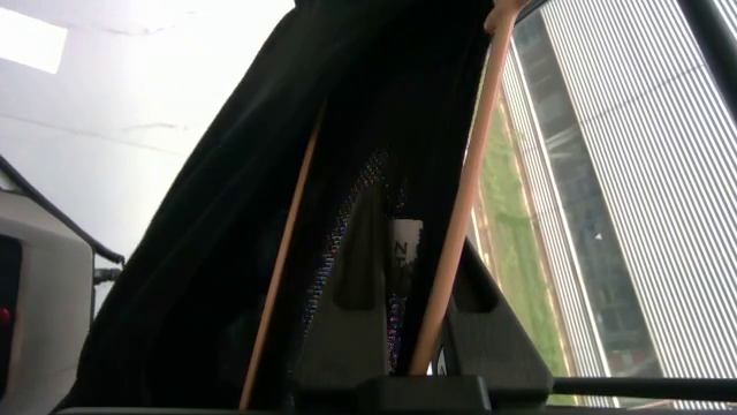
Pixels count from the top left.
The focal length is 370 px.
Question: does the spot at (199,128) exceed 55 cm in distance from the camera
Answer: yes

